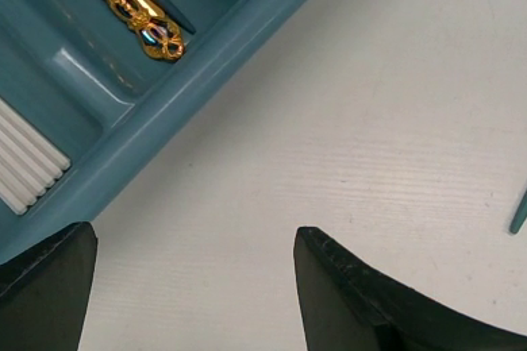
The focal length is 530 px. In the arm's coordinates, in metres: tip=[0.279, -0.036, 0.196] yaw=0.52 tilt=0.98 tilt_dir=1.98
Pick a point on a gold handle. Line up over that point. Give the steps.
Gold handle: pixel (160, 35)
Going straight down, the gripper lands at: (155, 228)
Gap right in the picture ≈ 0.000 m
Gap up in the picture ≈ 0.119 m
Picture right, in the arm's axes = (cos(yaw), sin(yaw)) = (cos(0.52), sin(0.52)) = (0.868, 0.497)
Picture up, in the arm's axes = (-sin(yaw), cos(yaw)) = (-0.497, 0.868)
Move = gap right · picture right + gap up · picture up = 0.000 · (0.868, 0.497) + 0.119 · (-0.497, 0.868) = (-0.059, 0.103) m
New position = tip + move = (0.279, -0.036) + (-0.059, 0.103) = (0.220, 0.067) m
Length of the move = √((-0.059)² + 0.103²) = 0.119 m
Lined up before moving (within 0.02 m)? 0.119 ≥ 0.02, so no
